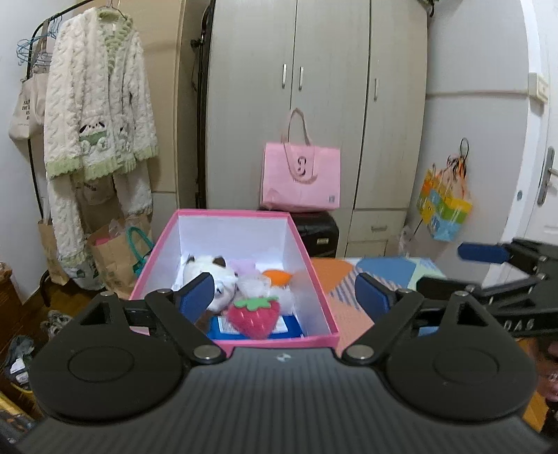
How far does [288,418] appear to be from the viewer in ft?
0.126

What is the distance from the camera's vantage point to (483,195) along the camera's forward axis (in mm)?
770

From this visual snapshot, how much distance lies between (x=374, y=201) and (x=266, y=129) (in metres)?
0.647

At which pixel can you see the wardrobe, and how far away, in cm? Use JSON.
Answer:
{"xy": [314, 105], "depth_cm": 104.7}

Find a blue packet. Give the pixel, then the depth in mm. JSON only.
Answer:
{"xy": [223, 327], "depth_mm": 301}

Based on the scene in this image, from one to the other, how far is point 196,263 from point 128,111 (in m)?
0.888

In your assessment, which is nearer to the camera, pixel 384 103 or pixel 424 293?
pixel 424 293

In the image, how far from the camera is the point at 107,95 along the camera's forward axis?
0.712 meters

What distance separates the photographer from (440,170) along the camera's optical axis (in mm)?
967

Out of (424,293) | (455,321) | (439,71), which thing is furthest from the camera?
(439,71)

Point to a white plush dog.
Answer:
(216, 275)

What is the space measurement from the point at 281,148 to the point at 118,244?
78.7 centimetres

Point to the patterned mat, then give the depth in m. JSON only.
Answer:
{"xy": [345, 293], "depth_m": 0.437}

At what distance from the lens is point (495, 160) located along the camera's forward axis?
697 millimetres

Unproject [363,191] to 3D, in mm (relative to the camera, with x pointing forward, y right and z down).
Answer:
(1240, 406, -119)

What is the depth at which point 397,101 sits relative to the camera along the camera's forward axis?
108.6 cm

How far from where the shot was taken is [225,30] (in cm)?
86.9

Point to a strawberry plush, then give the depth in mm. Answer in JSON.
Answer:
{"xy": [256, 316], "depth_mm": 290}

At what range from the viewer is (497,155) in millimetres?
681

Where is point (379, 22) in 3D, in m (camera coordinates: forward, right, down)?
(0.916, 0.462, -0.912)

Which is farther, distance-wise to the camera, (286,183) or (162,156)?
(162,156)

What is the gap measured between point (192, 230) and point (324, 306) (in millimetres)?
291

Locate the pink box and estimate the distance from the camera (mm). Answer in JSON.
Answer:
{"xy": [316, 279], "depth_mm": 298}
